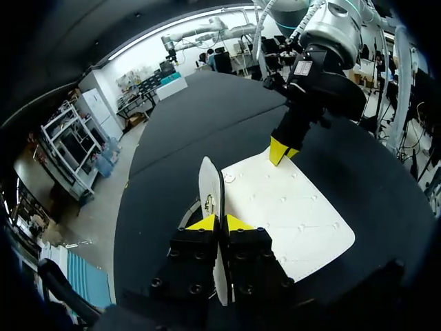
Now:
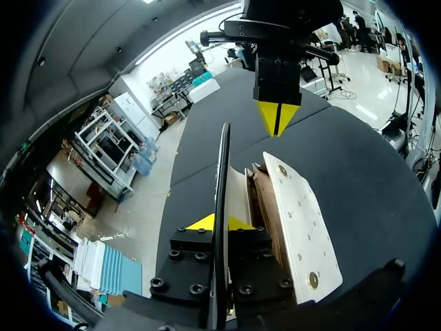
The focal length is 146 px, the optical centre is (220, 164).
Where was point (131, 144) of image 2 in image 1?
[94, 143]
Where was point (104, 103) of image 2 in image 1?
[72, 98]
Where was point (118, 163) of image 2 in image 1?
[80, 162]
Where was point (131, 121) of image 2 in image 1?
[96, 119]
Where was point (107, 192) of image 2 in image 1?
[69, 194]
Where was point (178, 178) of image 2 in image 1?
[137, 168]
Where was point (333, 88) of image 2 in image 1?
hidden
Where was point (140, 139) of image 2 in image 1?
[103, 139]
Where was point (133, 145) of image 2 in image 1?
[96, 145]
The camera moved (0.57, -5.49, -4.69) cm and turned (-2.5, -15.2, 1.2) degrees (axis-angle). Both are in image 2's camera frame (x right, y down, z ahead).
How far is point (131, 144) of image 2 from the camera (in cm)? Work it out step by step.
Match in image 1: (94, 143)
Lens distortion: too large to triangulate
Depth ~ 349.9 cm
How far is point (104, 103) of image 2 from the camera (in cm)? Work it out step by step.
Match in image 1: (72, 98)
Lens distortion: too large to triangulate
Depth ~ 320.9 cm
